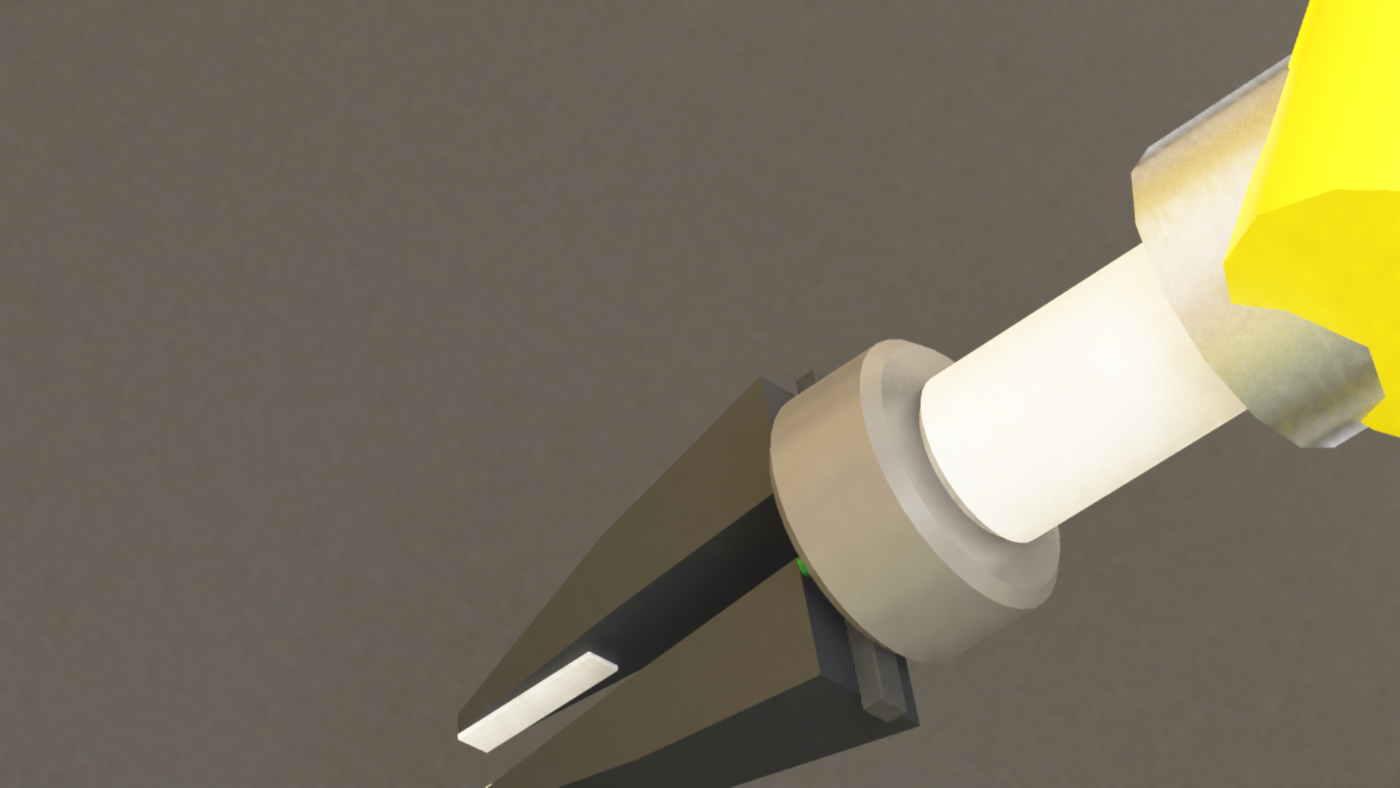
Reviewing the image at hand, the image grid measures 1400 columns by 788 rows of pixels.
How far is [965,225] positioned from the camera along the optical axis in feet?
4.013

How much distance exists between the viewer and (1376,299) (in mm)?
840

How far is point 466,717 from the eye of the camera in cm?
99.9

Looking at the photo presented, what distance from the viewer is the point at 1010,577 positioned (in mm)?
917

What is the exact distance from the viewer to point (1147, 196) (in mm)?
876

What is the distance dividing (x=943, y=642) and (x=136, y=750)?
0.303 meters

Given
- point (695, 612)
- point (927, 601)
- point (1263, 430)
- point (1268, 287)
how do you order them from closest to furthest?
point (1268, 287)
point (927, 601)
point (695, 612)
point (1263, 430)

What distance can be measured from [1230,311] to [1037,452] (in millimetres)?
61

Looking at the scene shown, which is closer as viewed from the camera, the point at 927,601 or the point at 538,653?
the point at 927,601

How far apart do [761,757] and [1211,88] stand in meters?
0.367

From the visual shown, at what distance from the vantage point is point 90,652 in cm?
116.1

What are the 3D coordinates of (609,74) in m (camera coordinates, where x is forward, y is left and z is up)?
(1.249, 0.026, 0.092)

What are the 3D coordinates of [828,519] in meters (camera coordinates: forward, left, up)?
(0.910, -0.027, -0.026)

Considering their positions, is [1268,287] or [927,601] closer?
[1268,287]

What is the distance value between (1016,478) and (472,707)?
16.0 centimetres

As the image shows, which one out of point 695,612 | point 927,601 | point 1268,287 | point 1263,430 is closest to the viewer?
point 1268,287

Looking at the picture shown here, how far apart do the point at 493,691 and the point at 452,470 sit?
19.9 cm

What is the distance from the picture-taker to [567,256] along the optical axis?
4.002ft

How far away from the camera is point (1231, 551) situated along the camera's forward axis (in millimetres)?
1172

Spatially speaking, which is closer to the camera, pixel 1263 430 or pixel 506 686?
pixel 506 686

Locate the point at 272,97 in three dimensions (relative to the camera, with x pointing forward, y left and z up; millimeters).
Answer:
(1247, 123, 85)

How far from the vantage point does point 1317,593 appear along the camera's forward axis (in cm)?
116.6

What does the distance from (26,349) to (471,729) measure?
26.4 cm
